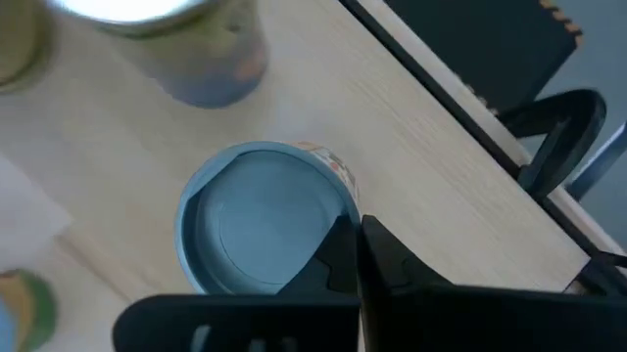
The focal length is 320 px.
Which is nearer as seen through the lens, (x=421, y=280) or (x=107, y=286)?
(x=421, y=280)

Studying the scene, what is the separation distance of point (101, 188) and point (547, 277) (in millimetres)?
275

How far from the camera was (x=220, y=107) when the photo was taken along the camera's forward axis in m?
0.18

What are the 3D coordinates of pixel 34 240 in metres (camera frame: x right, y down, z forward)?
(-0.197, 0.042, 0.218)

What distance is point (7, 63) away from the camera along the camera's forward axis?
0.516 ft

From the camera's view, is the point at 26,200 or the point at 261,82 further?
the point at 26,200

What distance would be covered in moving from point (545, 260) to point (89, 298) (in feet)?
1.00

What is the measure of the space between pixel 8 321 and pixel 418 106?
0.28 metres

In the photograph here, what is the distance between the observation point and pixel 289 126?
0.19 metres

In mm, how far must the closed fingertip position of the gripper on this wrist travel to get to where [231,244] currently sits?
42

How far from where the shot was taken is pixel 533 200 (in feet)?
0.65

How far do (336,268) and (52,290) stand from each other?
0.25 meters

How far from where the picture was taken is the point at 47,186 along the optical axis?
21.9 centimetres

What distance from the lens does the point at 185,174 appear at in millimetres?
184

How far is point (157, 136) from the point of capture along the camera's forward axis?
0.600 ft

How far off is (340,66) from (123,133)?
132 millimetres

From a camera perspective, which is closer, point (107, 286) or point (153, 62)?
point (153, 62)

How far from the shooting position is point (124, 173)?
0.18m

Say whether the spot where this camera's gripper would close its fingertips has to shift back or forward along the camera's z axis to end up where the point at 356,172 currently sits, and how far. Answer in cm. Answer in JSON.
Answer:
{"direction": "forward", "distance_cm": 8.1}

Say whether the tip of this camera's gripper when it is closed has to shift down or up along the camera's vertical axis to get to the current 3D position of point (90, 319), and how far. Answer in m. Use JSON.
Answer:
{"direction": "down", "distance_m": 0.079}

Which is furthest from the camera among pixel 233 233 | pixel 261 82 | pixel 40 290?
pixel 40 290

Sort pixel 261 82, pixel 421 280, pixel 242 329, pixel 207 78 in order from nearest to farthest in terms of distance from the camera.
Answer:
pixel 242 329 < pixel 421 280 < pixel 207 78 < pixel 261 82

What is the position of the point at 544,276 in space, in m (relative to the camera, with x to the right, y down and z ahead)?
(0.143, 0.061, 0.198)

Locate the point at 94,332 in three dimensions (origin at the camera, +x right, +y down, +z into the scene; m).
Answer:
(-0.156, 0.107, 0.219)

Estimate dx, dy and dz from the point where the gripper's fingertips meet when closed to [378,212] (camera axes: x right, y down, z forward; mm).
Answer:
(26, 1, 82)

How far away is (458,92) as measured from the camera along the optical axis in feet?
0.71

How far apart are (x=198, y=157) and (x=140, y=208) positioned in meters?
0.04
